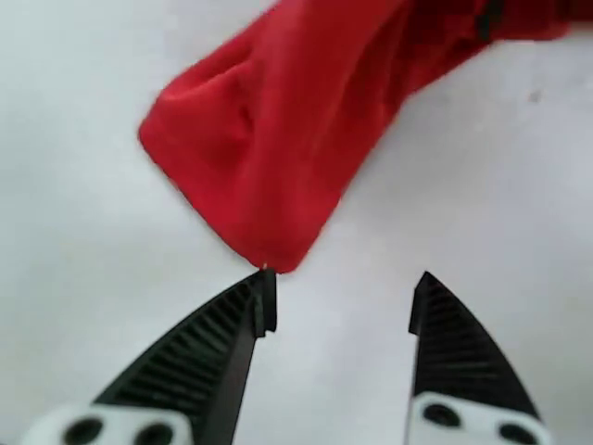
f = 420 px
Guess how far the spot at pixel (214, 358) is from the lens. 9.3 cm
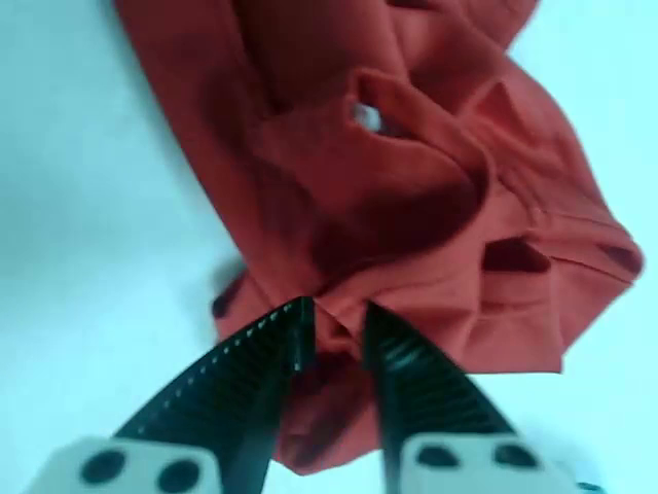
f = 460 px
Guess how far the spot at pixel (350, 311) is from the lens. 13.3 cm
